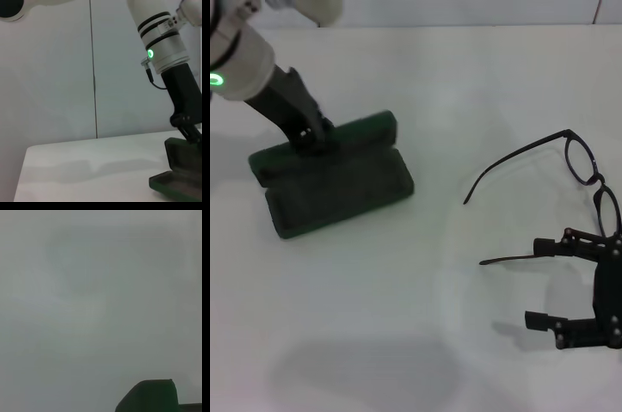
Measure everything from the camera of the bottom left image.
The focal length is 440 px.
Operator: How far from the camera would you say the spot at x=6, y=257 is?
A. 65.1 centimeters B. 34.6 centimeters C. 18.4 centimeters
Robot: B
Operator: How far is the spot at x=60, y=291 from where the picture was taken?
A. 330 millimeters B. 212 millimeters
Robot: A
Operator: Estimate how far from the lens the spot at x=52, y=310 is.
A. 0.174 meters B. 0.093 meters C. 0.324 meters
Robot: C
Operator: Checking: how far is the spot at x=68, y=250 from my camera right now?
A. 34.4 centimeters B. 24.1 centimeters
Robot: A
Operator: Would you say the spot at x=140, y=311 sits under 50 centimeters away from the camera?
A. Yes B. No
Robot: A
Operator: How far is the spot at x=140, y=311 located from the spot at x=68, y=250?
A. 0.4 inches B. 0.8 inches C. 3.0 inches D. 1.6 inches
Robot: C
